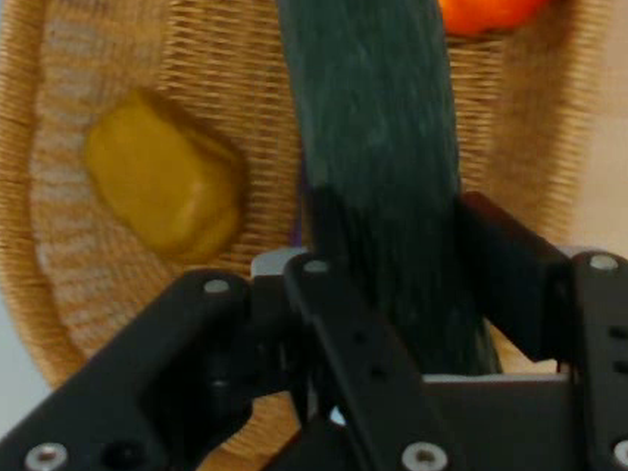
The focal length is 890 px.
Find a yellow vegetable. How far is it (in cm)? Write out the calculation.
Location: (171, 180)
Edge pixels: (105, 115), (234, 238)
Size in the image = √((234 - 105)² + (238 - 115)²) = 178 px
True size ≈ 8.2 cm
Depth = focal length × true size / size in the image = 890 × 8.2 / 178 = 41.0 cm
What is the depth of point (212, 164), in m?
0.393
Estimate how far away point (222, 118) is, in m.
0.434
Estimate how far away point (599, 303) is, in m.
0.128
